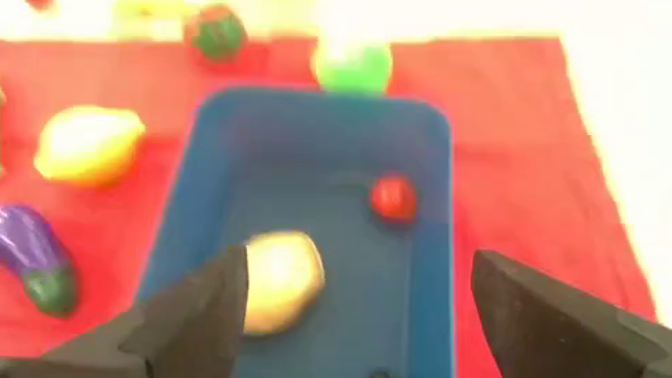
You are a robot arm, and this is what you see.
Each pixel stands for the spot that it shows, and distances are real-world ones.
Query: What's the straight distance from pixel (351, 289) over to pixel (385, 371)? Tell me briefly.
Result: Roughly 4.7 cm in a straight line.
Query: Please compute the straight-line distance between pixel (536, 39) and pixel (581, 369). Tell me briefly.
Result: About 34.0 cm.
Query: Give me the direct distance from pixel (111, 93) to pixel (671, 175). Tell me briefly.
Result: Around 38.0 cm, point to point.
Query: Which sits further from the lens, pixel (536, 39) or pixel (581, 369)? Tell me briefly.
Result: Pixel (536, 39) is further.
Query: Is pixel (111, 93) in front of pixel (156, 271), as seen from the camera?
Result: Nope.
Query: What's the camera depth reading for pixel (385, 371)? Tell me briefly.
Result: Close to 21.6 cm.
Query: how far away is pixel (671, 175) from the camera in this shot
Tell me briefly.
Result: Looks like 29.1 cm.
